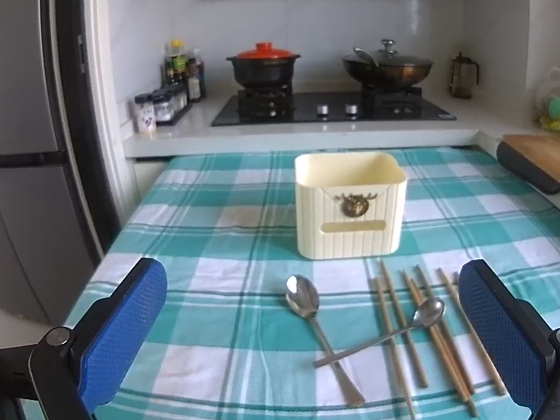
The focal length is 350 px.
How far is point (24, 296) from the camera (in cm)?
102.8
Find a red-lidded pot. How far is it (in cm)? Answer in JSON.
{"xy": [264, 65], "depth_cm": 107.0}
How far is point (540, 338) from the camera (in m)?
0.065
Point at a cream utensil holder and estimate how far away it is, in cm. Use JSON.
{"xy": [351, 204], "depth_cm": 48.2}
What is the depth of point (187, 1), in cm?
127.1
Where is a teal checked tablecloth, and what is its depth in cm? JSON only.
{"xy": [212, 410], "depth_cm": 27.7}
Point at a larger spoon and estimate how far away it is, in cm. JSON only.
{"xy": [305, 300], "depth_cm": 41.8}
